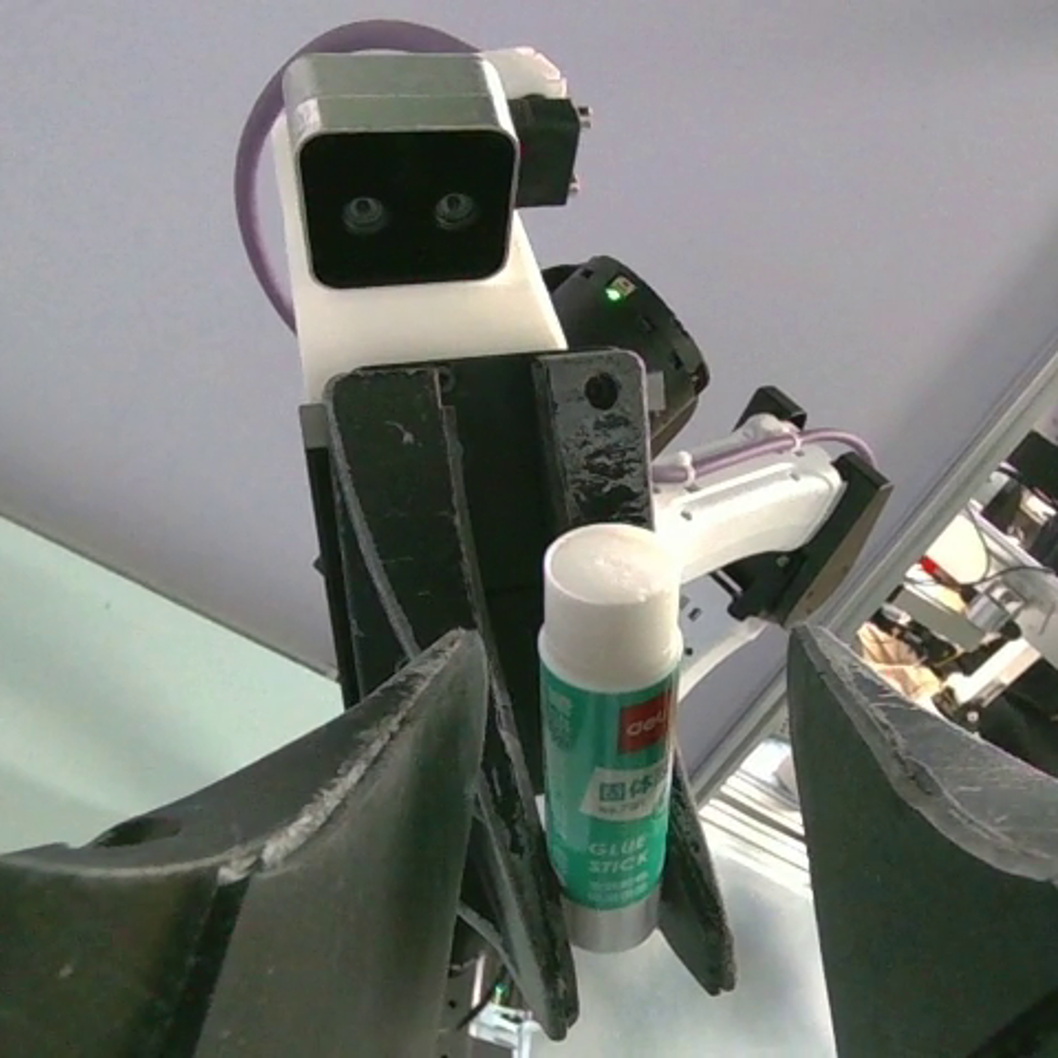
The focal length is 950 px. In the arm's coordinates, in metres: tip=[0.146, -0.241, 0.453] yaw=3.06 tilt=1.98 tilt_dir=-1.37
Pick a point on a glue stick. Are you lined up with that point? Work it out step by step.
Glue stick: pixel (609, 644)
Spot straight below the gripper: (522, 807)
Gap right in the image ≈ -0.009 m (as if seen from straight overhead; perspective puts the point's pixel right of the landing spot)
Gap up in the image ≈ -0.021 m (as if seen from straight overhead; perspective puts the point's pixel above the landing spot)
Image right, in the arm's axes = (cos(yaw), sin(yaw)) = (cos(3.06), sin(3.06)) = (-0.997, 0.082)
Image up, in the arm's axes = (-sin(yaw), cos(yaw)) = (-0.082, -0.997)
Move = gap right · image right + gap up · image up = -0.009 · (-0.997, 0.082) + (-0.021) · (-0.082, -0.997) = (0.011, 0.020) m
New position = tip + move = (0.146, -0.241) + (0.011, 0.020) = (0.157, -0.221) m
Length of the move = √(0.011² + 0.020²) = 0.023 m
Lined up (within 0.02 m)? 0.023 ≥ 0.02, so no
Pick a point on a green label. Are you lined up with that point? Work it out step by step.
Green label: pixel (602, 728)
Spot straight below the gripper: (522, 807)
Gap right in the image ≈ -0.003 m
Gap up in the image ≈ -0.018 m (as if seen from straight overhead; perspective puts the point's pixel above the landing spot)
Image right, in the arm's axes = (cos(yaw), sin(yaw)) = (cos(3.06), sin(3.06)) = (-0.997, 0.082)
Image up, in the arm's axes = (-sin(yaw), cos(yaw)) = (-0.082, -0.997)
Move = gap right · image right + gap up · image up = -0.003 · (-0.997, 0.082) + (-0.018) · (-0.082, -0.997) = (0.004, 0.018) m
New position = tip + move = (0.146, -0.241) + (0.004, 0.018) = (0.150, -0.223) m
Length of the move = √(0.004² + 0.018²) = 0.018 m
Lined up (within 0.02 m)? 0.018 < 0.02, so yes
